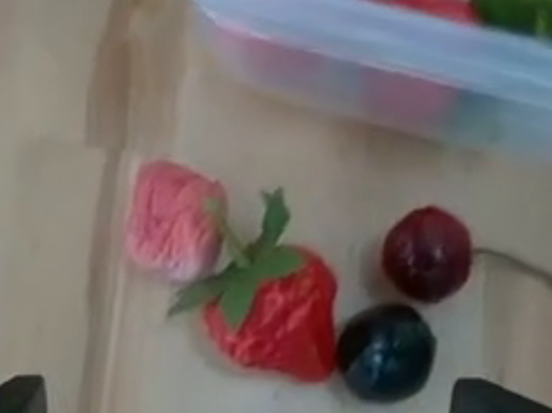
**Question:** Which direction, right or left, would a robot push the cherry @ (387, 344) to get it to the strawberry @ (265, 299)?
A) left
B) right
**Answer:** A

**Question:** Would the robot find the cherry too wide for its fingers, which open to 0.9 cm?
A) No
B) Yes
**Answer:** B

